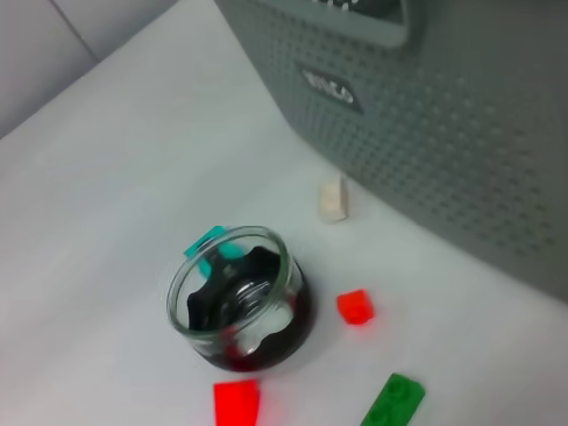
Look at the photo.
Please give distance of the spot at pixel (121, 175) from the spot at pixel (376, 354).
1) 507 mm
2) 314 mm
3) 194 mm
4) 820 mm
2

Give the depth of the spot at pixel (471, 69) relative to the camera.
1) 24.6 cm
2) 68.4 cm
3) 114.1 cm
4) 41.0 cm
1

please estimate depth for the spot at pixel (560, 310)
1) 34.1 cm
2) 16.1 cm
1

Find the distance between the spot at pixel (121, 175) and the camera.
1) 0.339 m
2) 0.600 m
2

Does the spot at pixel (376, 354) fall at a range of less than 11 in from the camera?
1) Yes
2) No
2

